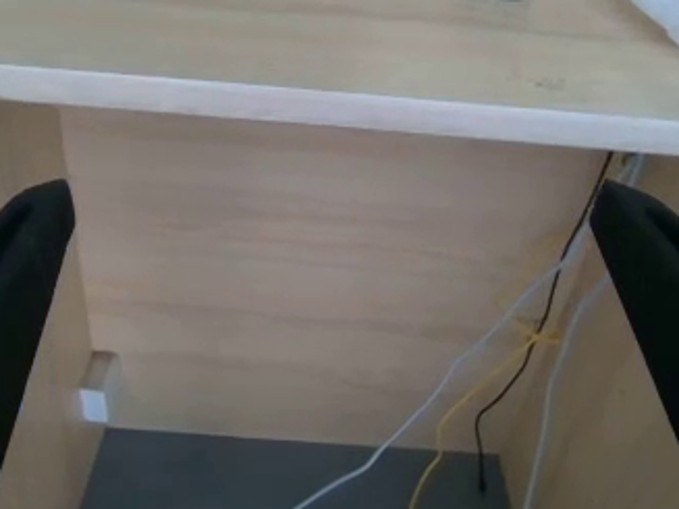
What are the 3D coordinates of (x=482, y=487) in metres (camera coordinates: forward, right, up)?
(1.191, 0.239, -0.396)

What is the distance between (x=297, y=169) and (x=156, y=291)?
308 millimetres

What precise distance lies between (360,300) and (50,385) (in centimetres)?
44.8

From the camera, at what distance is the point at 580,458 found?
3.207 feet

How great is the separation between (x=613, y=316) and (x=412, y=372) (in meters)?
0.339

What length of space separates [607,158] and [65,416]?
814 mm

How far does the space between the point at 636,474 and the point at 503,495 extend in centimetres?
38.0

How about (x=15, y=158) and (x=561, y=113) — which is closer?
(x=561, y=113)

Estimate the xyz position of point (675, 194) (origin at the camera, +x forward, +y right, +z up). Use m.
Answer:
(0.789, 0.376, 0.068)

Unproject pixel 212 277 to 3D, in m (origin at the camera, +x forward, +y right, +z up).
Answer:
(0.985, -0.189, -0.034)

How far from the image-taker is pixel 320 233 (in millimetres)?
933

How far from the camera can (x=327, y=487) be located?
116.0 cm

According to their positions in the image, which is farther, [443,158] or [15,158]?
[443,158]

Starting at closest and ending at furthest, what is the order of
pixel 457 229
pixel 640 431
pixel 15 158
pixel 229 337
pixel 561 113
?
pixel 561 113 → pixel 15 158 → pixel 640 431 → pixel 457 229 → pixel 229 337

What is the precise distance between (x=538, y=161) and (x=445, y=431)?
0.538 metres

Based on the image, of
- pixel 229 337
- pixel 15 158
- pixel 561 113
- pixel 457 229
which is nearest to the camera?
pixel 561 113

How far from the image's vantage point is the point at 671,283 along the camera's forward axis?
111 millimetres

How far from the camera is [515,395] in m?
1.137

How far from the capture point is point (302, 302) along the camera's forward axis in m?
1.020

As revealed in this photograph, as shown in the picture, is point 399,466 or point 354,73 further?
point 399,466

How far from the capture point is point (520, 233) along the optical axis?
0.938 metres

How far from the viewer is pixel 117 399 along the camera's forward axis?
116.6 centimetres

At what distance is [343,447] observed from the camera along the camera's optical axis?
1206mm
